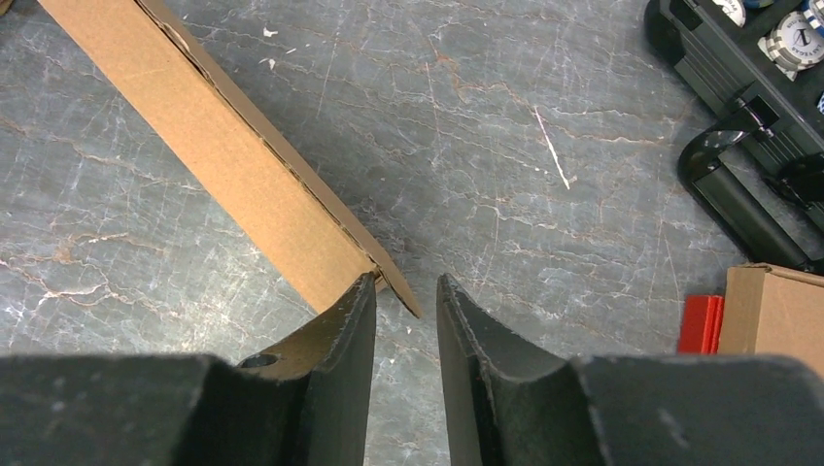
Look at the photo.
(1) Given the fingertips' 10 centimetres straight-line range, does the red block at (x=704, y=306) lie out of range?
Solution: Yes.
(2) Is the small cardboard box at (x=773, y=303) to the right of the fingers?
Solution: Yes.
